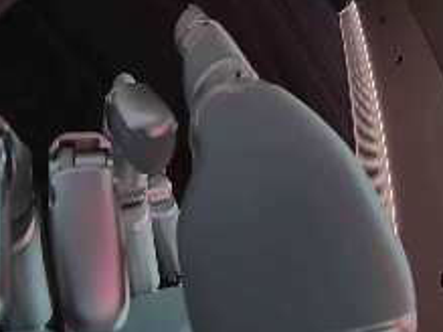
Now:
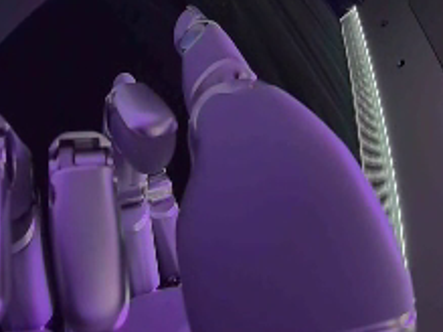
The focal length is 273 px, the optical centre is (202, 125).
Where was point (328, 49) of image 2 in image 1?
[326, 42]
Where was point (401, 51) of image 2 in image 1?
[399, 48]
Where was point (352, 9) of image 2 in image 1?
[351, 3]
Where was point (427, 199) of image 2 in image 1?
[421, 196]
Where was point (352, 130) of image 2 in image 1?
[349, 127]
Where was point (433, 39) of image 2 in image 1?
[432, 37]
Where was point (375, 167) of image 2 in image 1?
[370, 165]
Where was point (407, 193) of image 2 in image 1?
[402, 192]
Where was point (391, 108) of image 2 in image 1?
[388, 106]
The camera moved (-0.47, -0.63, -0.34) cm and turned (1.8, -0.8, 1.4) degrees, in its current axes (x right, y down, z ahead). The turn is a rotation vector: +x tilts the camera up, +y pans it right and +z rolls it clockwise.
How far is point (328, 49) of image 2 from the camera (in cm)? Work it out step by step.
Same point in image 1: (326, 42)
Lens distortion: too large to triangulate
Depth by eye ≈ 203.6 cm
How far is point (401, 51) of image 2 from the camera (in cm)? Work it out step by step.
Same point in image 1: (399, 48)
Lens distortion: too large to triangulate
Depth by eye ≈ 182.5 cm
